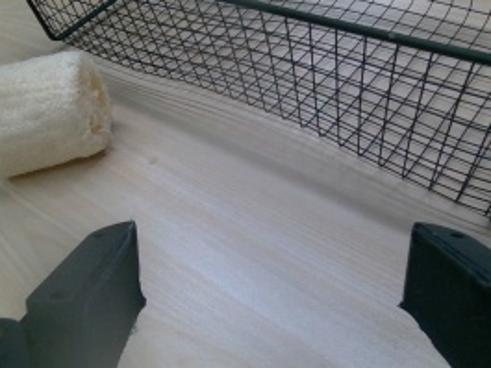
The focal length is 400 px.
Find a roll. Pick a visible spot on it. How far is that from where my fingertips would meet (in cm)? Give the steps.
Where the fingertips would meet: pixel (268, 252), depth: about 11.2 cm
Roll: pixel (25, 110), depth: about 21.7 cm
Forward = object depth - fingertip depth = 21.7 - 11.2 = 10.5 cm
Right of the fingertips: about -12.3 cm
Down from the fingertips: about -7.0 cm
Total distance = sqrt(forward^2 + right^2 + down^2) = sqrt(10.5^2 + (-12.3)^2 + (-7.0)^2) = 17.6 cm
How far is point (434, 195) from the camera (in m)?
0.191
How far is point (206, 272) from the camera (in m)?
0.192
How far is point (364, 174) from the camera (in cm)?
20.6
